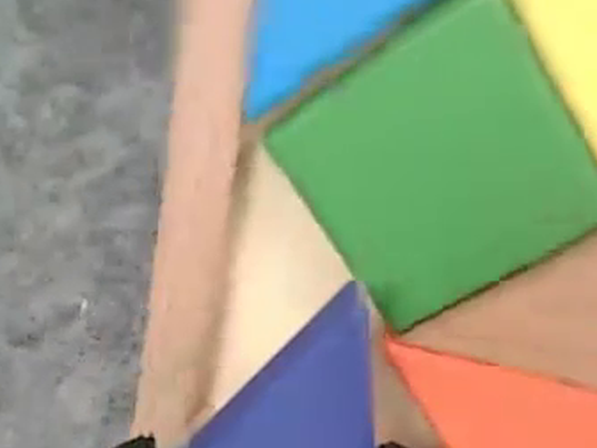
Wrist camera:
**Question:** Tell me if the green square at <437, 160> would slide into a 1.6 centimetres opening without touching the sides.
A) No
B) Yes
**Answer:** A

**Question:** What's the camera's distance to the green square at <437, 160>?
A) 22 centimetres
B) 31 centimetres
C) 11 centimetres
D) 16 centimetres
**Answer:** C

